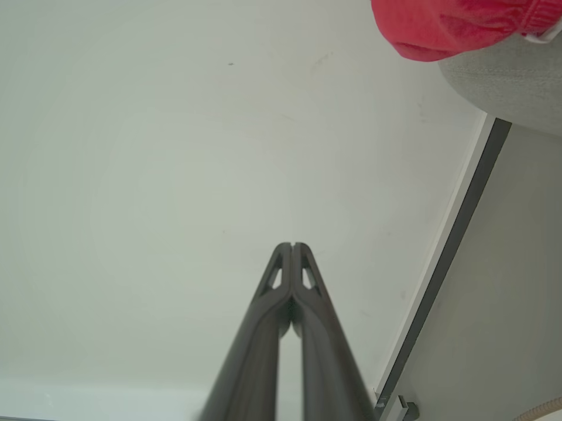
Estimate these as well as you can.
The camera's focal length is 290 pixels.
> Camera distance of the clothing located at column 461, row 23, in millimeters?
167 mm
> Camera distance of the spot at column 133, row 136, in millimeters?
608 mm
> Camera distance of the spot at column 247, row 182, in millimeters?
650 mm
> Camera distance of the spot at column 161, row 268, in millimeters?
751 mm
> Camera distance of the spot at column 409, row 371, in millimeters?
893 mm
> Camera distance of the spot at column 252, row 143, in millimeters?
613 mm
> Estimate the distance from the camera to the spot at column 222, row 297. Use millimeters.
795 mm
